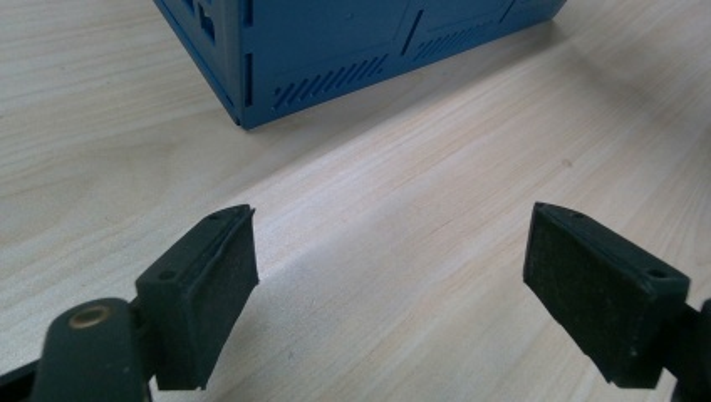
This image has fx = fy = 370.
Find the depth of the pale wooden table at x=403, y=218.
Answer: Looks like 6.2 in.
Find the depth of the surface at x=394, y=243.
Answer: Looks like 5.9 in.
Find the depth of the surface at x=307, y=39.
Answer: Looks like 5.2 in.
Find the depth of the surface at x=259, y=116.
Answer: Looks like 6.0 in.
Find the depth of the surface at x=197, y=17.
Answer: Looks like 5.5 in.
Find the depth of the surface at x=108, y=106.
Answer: Looks like 5.7 in.
